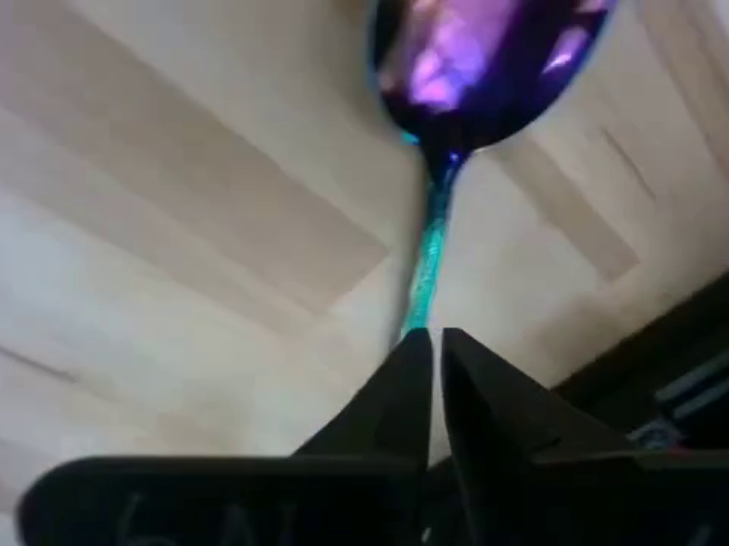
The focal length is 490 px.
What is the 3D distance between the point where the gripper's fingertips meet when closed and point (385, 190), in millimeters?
40

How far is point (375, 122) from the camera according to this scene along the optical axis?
0.107 metres

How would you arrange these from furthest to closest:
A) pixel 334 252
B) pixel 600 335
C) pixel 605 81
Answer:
pixel 600 335 > pixel 334 252 > pixel 605 81

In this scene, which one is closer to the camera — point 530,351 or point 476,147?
point 476,147

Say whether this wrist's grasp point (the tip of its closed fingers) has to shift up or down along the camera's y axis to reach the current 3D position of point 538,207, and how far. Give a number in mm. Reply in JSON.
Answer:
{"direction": "up", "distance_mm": 34}

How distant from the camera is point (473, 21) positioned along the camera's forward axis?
0.299ft

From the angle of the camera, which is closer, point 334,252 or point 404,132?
point 404,132

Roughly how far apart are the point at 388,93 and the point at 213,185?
0.045 metres

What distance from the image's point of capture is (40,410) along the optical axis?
15.7 centimetres

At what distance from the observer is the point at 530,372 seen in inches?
6.21

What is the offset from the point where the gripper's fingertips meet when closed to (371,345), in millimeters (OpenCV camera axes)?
(-16, 4, 39)

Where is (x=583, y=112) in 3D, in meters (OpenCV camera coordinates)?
(0.049, -0.036, 0.107)

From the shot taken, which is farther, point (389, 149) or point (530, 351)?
point (530, 351)

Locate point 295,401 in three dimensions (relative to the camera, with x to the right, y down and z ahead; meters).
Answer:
(-0.022, 0.041, 0.161)

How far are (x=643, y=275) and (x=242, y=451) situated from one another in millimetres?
143

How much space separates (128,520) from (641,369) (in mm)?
149

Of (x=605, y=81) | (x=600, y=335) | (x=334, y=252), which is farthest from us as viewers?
(x=600, y=335)

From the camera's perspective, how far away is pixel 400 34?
9.2 cm

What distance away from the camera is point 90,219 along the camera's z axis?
11.8 centimetres

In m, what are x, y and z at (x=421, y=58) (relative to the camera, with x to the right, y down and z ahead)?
(0.011, -0.042, 0.095)

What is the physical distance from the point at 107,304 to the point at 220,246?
36mm

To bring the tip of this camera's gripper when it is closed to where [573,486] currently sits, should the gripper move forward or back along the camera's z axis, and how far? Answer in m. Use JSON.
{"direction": "back", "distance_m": 0.060}

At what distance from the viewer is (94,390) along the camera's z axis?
15.4 cm

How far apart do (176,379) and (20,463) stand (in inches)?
2.77

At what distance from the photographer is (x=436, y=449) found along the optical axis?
0.585 feet

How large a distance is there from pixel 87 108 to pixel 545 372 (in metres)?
0.144

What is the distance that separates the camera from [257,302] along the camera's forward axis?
0.136 metres
